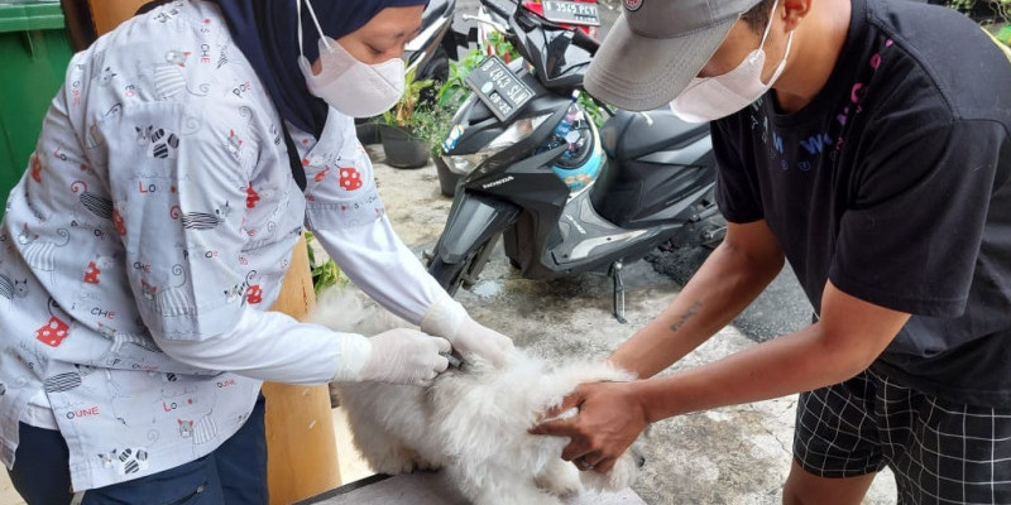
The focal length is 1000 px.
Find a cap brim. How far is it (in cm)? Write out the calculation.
Position in the image: (648, 65)
Endpoints: (584, 85), (729, 32)
Span in the image = √((729 − 584)² + (85 − 32)²) = 154 px
Physical span ≈ 20.0 cm
Distance = focal length × physical span / span in the image = 1000 × 20.0 / 154 = 129.9 cm
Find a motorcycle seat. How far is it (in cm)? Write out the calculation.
Position in the image: (647, 133)
Endpoints: (600, 138), (708, 126)
Span in the image = √((708 − 600)² + (138 − 126)²) = 109 px
Physical span ≈ 33.7 cm
Distance = focal length × physical span / span in the image = 1000 × 33.7 / 109 = 309.2 cm
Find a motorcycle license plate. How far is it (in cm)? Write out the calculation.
Position in the image: (499, 87)
Endpoints: (478, 67), (522, 107)
Span in the image = √((522 − 478)² + (107 − 67)²) = 59 px
Physical span ≈ 17.1 cm
Distance = focal length × physical span / span in the image = 1000 × 17.1 / 59 = 289.8 cm
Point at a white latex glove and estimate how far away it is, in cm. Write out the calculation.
Position in the image: (465, 331)
Endpoints: (429, 311), (507, 355)
Span in the image = √((507 − 429)² + (355 − 311)²) = 90 px
Physical span ≈ 14.7 cm
Distance = focal length × physical span / span in the image = 1000 × 14.7 / 90 = 163.3 cm
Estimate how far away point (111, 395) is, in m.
1.345
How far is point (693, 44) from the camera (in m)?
1.242
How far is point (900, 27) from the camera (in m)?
1.243
